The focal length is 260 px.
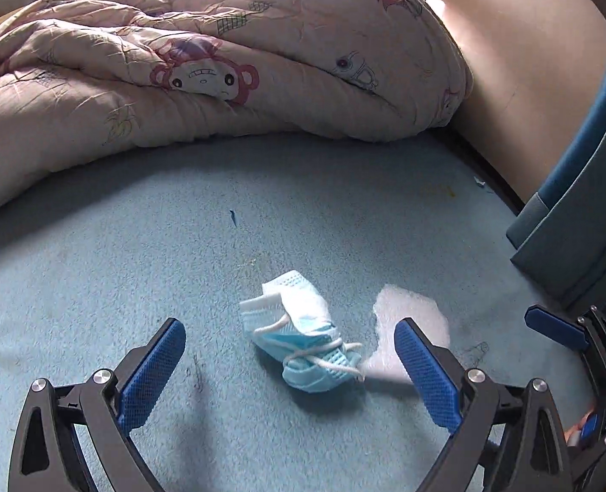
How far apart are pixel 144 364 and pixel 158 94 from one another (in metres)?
0.236

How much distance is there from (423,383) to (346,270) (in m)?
0.108

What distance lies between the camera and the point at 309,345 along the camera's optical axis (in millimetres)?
109

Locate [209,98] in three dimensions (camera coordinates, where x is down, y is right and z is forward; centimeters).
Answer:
(-15.0, -9.2, 22.2)

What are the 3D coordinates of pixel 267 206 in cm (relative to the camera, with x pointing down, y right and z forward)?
(-3.2, -2.8, 20.8)

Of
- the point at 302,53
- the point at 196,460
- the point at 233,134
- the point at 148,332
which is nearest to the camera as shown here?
the point at 196,460

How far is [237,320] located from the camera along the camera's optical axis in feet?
0.457

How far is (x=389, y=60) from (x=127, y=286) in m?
0.321

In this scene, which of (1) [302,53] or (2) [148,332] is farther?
(1) [302,53]

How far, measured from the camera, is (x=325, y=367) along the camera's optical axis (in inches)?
4.20

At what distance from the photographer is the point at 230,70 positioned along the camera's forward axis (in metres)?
0.201

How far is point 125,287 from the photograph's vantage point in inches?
5.21

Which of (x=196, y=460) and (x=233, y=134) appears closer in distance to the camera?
(x=196, y=460)

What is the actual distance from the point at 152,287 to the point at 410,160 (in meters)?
0.353

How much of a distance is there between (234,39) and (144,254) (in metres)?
0.222

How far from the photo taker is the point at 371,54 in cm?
21.7

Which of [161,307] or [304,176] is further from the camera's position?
[304,176]

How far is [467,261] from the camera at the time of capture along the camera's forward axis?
222 millimetres

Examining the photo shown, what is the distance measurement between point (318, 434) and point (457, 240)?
228 mm

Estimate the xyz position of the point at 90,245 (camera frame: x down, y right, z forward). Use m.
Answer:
(-0.001, -0.153, 0.142)

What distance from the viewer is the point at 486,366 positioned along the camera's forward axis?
0.482 feet

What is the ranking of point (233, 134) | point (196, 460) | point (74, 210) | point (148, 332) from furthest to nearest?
point (233, 134), point (74, 210), point (148, 332), point (196, 460)

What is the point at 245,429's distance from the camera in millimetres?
100
